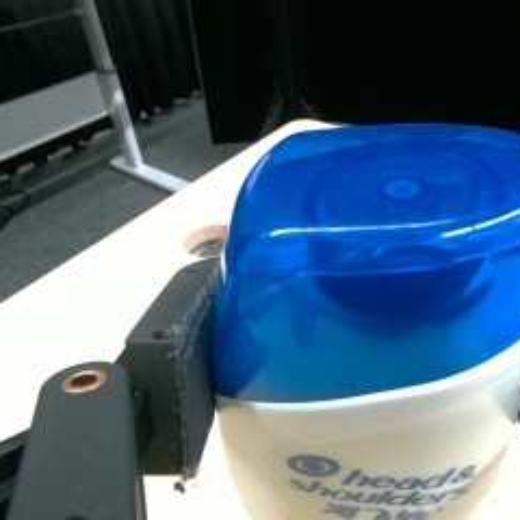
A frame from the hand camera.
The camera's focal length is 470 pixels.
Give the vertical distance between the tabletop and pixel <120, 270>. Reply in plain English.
Its height is 0.0 cm.
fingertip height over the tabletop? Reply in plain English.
I'd estimate 17.5 cm.
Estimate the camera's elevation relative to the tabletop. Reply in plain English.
The camera is at 25.5 cm.
